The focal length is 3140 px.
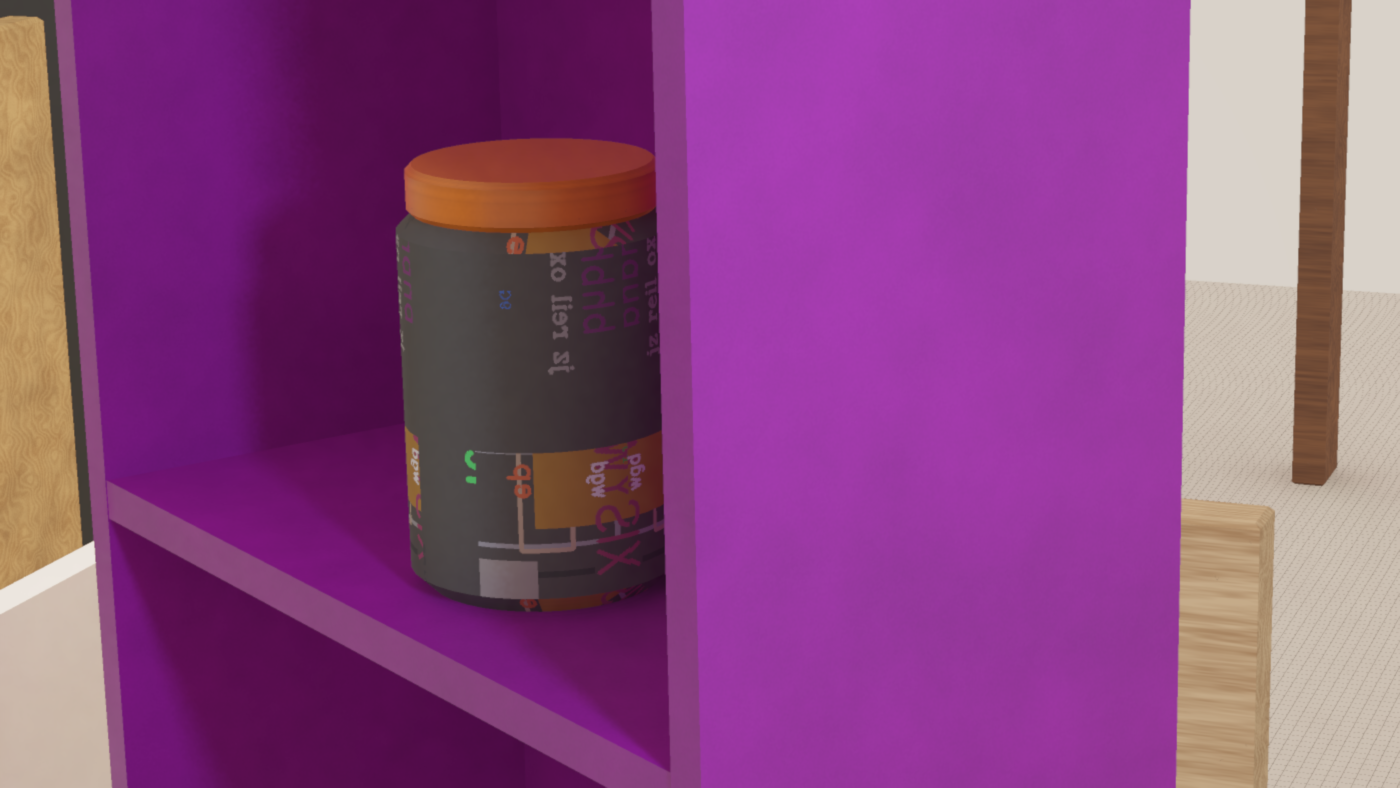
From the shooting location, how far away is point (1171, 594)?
2.925 feet

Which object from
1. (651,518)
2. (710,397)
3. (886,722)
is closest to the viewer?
(710,397)

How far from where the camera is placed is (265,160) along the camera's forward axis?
110.6cm

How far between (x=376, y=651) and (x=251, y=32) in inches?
10.15

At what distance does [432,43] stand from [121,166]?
5.03 inches

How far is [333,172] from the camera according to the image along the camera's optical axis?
3.684ft

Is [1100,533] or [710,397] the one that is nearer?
[710,397]

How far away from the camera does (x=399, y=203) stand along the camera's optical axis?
3.743 feet

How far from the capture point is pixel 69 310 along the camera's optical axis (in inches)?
119.21

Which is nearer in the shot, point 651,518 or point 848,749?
point 848,749

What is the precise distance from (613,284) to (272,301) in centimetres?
23.3

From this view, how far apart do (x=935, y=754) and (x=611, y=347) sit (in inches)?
6.39

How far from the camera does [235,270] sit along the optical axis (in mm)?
1108

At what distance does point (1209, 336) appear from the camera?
16.609 feet

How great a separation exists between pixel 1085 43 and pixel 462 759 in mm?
481

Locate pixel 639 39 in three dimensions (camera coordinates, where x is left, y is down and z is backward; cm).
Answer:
(2.1, -12.1, -107.4)

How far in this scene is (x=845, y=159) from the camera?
793mm

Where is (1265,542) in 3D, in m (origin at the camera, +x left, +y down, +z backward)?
(-0.381, 0.100, -2.118)

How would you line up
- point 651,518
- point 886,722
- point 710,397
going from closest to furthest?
point 710,397, point 886,722, point 651,518

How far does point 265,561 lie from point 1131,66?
331mm

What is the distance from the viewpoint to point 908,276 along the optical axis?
0.812 metres

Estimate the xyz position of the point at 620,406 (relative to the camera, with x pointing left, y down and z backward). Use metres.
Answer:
(0.024, 0.004, -0.934)
